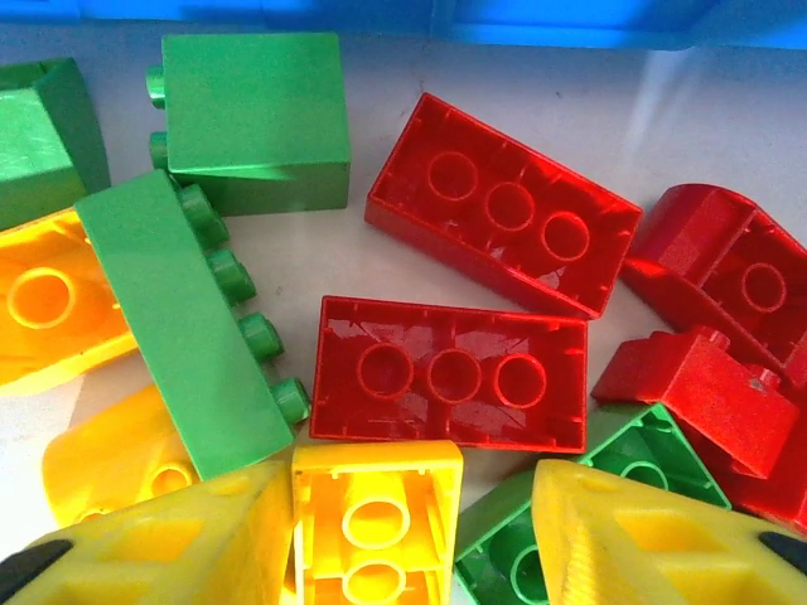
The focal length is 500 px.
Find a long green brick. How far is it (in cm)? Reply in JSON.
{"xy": [178, 290], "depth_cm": 10.0}
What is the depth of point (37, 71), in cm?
11.7
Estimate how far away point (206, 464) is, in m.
0.096
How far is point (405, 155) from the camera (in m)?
0.122
